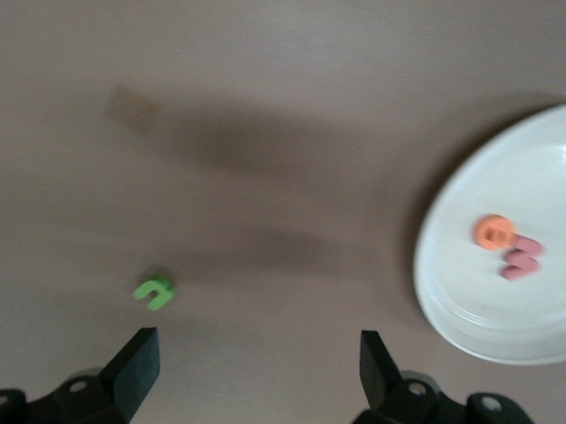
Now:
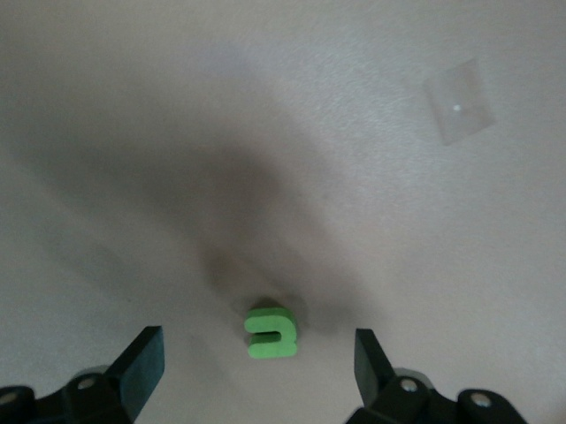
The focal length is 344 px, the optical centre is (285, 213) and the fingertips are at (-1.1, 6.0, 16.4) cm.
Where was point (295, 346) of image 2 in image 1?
[171, 292]
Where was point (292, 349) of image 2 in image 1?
[170, 294]
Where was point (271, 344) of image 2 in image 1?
[157, 297]
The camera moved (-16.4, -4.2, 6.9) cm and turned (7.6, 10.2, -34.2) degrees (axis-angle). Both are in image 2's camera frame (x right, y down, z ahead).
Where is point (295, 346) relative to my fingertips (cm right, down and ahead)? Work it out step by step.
Same point in image 1: (171, 292)
Lens distortion: small
Corrected for the turn = (171, 292) rotated by (-7.6, -10.2, 34.2) degrees = (54, 241)
Disparity in x = 54 - 295 = -241 px
Pixels from centre = 54 - 285 = -231 px
Depth = (focal length · move right - pixels from centre · move ahead) / disparity = (344 · (-16.4) - (-231) · 6.9) / (-241) = (-5641.6 - (-1593.9)) / (-241) = -4047.7 / (-241) = 16.8 cm
Right of the camera = (x - centre x) · depth / focal length = (295 - 285) · 16.8 / 344 = 0.5 cm
Down from the camera = (y - centre y) · depth / focal length = (346 - 213) · 16.8 / 344 = 6.5 cm
From the fingertips = (right, down, depth) - fingertips = (0.5, 6.5, 16.8) - (-1.1, 6.0, 16.4) = (1.6, 0.5, 0.4) cm
Would closing now pinch that exact spot? yes
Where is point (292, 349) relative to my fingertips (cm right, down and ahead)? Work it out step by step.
Same point in image 1: (170, 294)
Lens distortion: small
Corrected for the turn = (170, 294) rotated by (-7.6, -10.2, 34.2) degrees = (52, 242)
Disparity in x = 52 - 292 = -240 px
Pixels from centre = 52 - 285 = -233 px
Depth = (focal length · move right - pixels from centre · move ahead) / disparity = (344 · (-16.4) - (-233) · 6.9) / (-240) = (-5641.6 - (-1607.7)) / (-240) = -4033.9 / (-240) = 16.8 cm
Right of the camera = (x - centre x) · depth / focal length = (292 - 285) · 16.8 / 344 = 0.3 cm
Down from the camera = (y - centre y) · depth / focal length = (349 - 213) · 16.8 / 344 = 6.6 cm
From the fingertips = (right, down, depth) - fingertips = (0.3, 6.6, 16.8) - (-1.1, 6.0, 16.4) = (1.4, 0.6, 0.4) cm
Would closing now pinch that exact spot? yes
